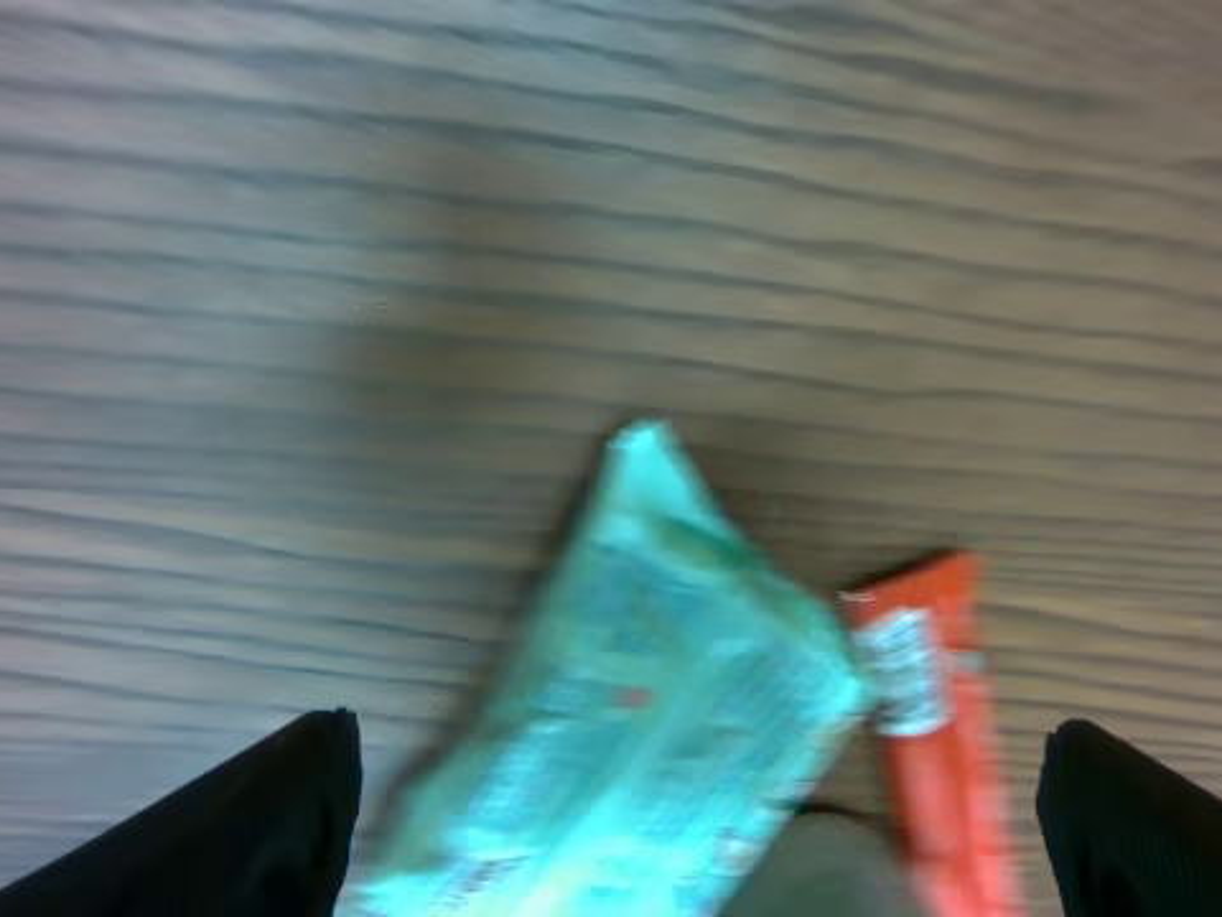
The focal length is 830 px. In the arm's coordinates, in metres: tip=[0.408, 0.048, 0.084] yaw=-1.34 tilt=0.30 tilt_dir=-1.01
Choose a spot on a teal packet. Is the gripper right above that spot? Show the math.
Teal packet: pixel (625, 778)
Going straight down, the gripper lands at: (592, 492)
Error right in the picture ≈ 0.001 m
Error up in the picture ≈ -0.058 m
Picture right, in the arm's axes = (cos(yaw), sin(yaw)) = (cos(-1.34), sin(-1.34)) = (0.229, -0.973)
Picture up, in the arm's axes = (-sin(yaw), cos(yaw)) = (0.973, 0.229)
Move = error right * picture right + error up * picture up = 0.001 * (0.229, -0.973) + (-0.058) * (0.973, 0.229) = (-0.056, -0.014) m
Goal = tip + move = (0.408, 0.048) + (-0.056, -0.014) = (0.352, 0.034) m
Length of the move = sqrt((-0.056)^2 + (-0.014)^2) = 0.058 m
Lined up (within 0.02 m)? 0.058 >= 0.02, so no
